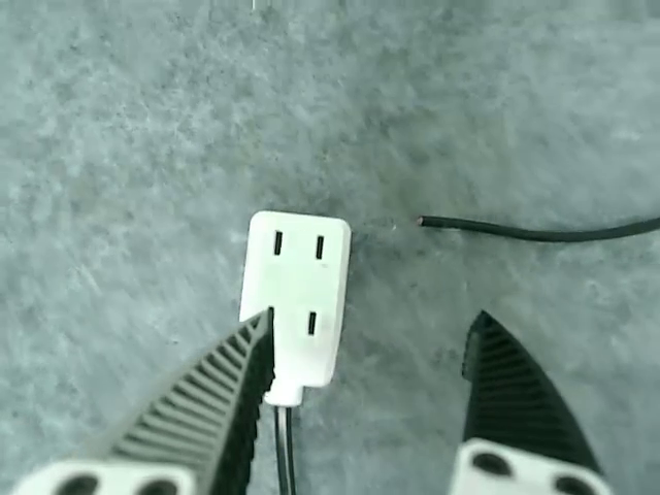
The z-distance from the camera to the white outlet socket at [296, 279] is 5.3 in.
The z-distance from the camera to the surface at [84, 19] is 6.0 in.
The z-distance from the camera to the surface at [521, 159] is 6.1 in.
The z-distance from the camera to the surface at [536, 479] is 2.8 in.
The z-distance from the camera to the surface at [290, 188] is 6.1 in.
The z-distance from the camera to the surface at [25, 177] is 6.1 in.
